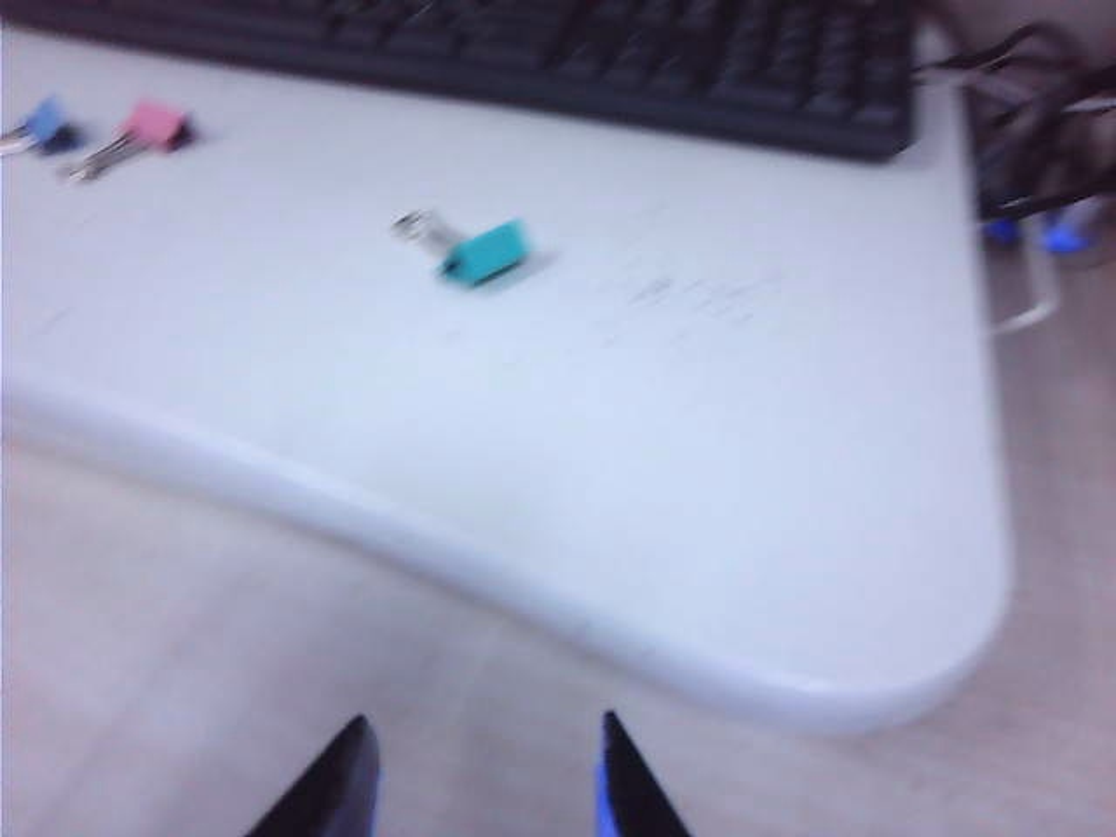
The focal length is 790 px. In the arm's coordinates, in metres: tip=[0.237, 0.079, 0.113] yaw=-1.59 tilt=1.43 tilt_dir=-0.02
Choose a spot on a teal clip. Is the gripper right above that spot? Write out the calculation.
Teal clip: at (483, 253)
Spot straight below the gripper: below the picture
Error right in the picture ≈ -0.019 m
Error up in the picture ≈ 0.167 m
Picture right, in the arm's axes = (cos(yaw), sin(yaw)) = (cos(-1.59), sin(-1.59)) = (-0.019, -1.000)
Picture up, in the arm's axes = (-sin(yaw), cos(yaw)) = (1.000, -0.019)
Move = error right * picture right + error up * picture up = -0.019 * (-0.019, -1.000) + 0.167 * (1.000, -0.019) = (0.167, 0.016) m
New position = tip + move = (0.237, 0.079) + (0.167, 0.016) = (0.404, 0.095) m
Distance to move = sqrt(0.167^2 + 0.016^2) = 0.168 m
Lined up (within 0.02 m)? 0.168 >= 0.02, so no
